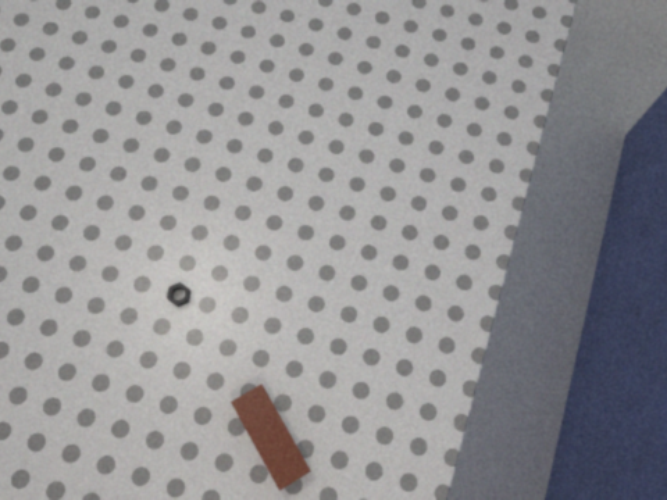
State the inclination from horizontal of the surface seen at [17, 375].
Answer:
0°
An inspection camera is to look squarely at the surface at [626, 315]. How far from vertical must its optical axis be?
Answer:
90°
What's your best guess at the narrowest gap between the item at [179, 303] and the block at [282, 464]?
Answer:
0.138 m
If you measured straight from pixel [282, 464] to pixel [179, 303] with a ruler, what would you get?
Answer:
0.233 m
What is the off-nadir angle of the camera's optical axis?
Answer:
17°
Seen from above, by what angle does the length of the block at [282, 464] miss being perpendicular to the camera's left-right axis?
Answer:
34°
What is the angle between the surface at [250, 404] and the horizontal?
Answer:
0°
